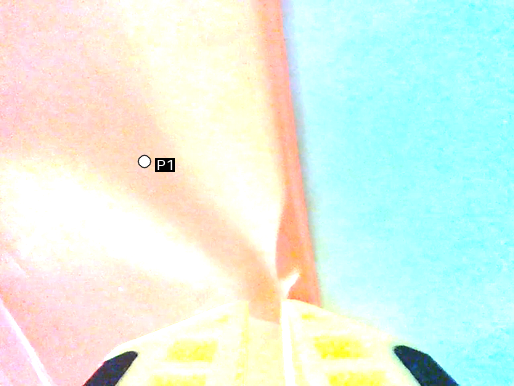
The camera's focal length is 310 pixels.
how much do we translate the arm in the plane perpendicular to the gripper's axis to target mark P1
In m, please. left: 0.040 m, then up: 0.038 m
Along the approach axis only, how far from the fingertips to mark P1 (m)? 0.031 m
